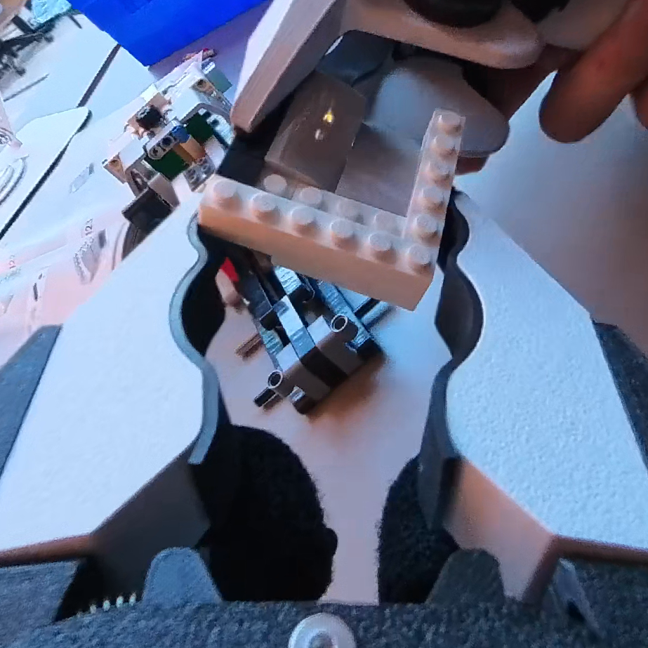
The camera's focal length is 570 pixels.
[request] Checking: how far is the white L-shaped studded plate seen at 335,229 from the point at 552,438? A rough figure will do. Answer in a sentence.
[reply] The vector from the white L-shaped studded plate seen at 335,229 to the point at 552,438 has a length of 54 millimeters.
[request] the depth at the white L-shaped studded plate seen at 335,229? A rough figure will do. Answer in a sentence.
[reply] From the look of it, the white L-shaped studded plate seen at 335,229 is 108 millimeters from the camera.
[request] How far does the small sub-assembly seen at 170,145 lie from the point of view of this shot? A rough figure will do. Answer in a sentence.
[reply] From where the picture was taken, the small sub-assembly seen at 170,145 is about 281 millimeters away.
